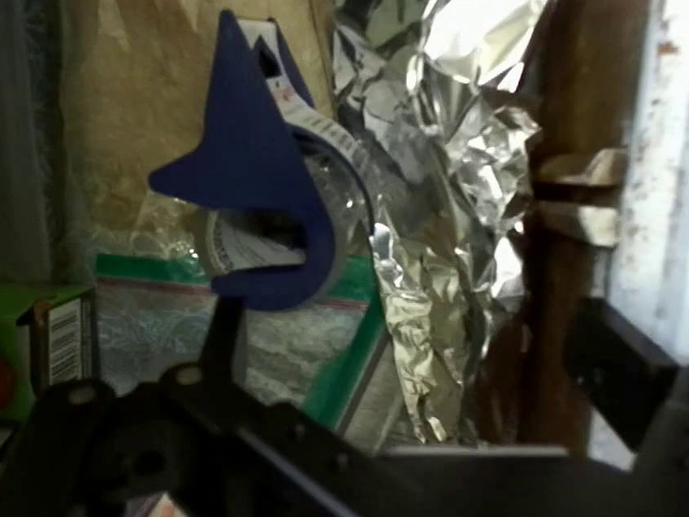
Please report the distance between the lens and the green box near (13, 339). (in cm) roughly 20.2 centimeters
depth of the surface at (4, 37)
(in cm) roughly 23.6 centimeters
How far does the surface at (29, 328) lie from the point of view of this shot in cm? roughly 20.6 centimeters
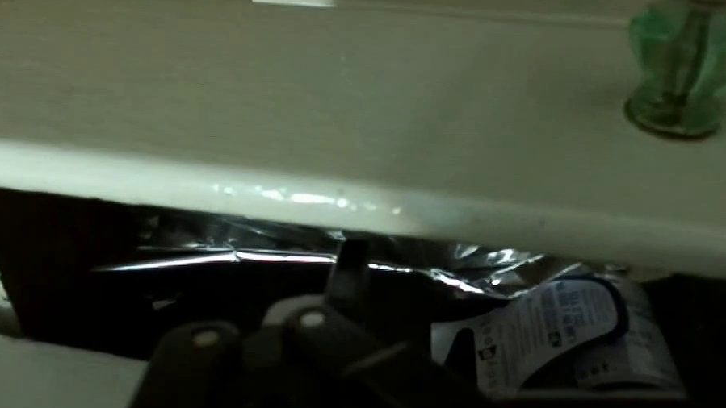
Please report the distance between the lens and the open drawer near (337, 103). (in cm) roughly 15.8 centimeters
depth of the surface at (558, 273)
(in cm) roughly 24.3 centimeters
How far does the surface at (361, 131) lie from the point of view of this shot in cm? roughly 14.6 centimeters
